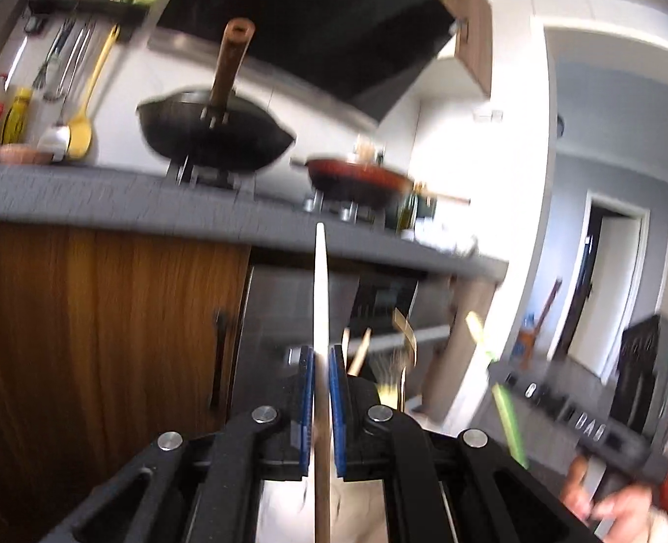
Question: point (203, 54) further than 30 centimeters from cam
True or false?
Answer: True.

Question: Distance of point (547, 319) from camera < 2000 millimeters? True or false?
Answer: False.

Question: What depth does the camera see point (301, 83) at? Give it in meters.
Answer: 0.840 meters.

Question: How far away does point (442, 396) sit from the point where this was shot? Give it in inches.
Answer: 39.6 inches.

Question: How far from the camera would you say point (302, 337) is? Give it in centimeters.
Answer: 44.7 centimeters.

